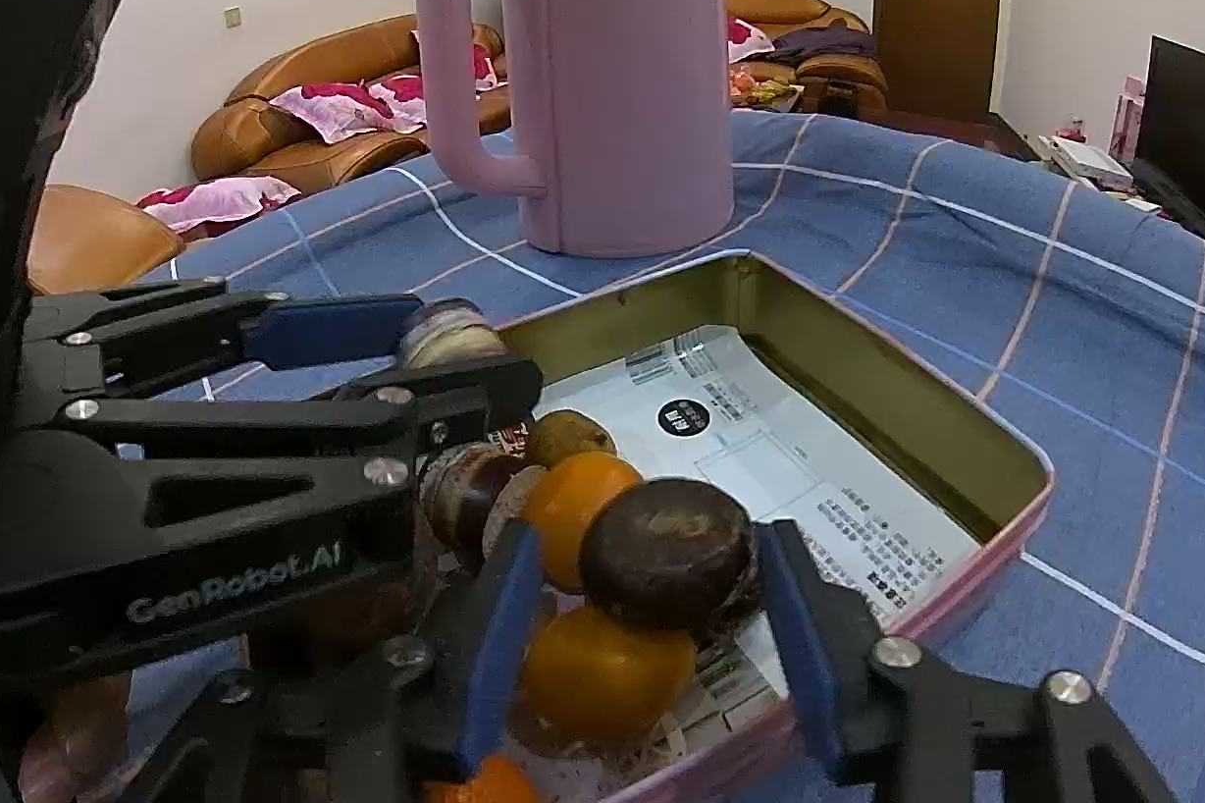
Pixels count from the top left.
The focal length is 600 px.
Where along the depth axis is the dark brown round fruit at x=668, y=552, counting from the camera?
The dark brown round fruit at x=668, y=552 sits about 11.3 cm away.
Give your best guess for how wide the dark brown round fruit at x=668, y=552 is.
I'd say 3.1 cm.
